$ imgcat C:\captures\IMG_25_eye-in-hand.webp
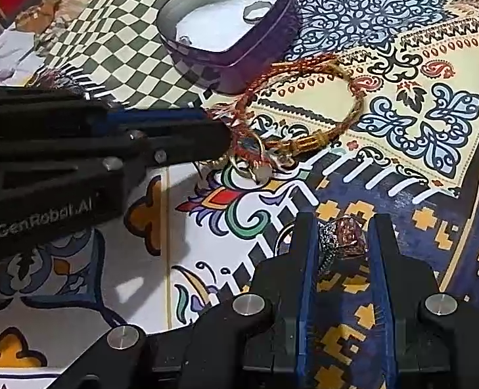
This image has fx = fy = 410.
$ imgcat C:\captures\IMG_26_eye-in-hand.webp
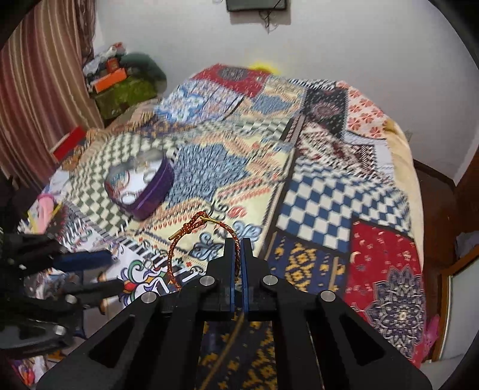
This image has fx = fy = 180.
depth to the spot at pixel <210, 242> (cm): 15.8
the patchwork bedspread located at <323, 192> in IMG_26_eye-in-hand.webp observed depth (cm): 19.5
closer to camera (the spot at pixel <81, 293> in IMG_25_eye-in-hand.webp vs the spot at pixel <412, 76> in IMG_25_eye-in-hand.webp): spot at pixel <81, 293> in IMG_25_eye-in-hand.webp
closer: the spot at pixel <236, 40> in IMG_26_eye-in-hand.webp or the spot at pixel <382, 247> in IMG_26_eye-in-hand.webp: spot at pixel <382, 247> in IMG_26_eye-in-hand.webp
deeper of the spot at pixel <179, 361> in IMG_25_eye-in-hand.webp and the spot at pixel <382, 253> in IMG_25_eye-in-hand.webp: spot at pixel <382, 253> in IMG_25_eye-in-hand.webp
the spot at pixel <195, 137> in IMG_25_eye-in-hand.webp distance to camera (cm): 17.2
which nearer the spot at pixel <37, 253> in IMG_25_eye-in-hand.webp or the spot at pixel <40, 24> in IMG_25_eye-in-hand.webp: spot at pixel <37, 253> in IMG_25_eye-in-hand.webp
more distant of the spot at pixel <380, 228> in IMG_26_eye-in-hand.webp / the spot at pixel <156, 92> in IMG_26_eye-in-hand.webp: spot at pixel <156, 92> in IMG_26_eye-in-hand.webp
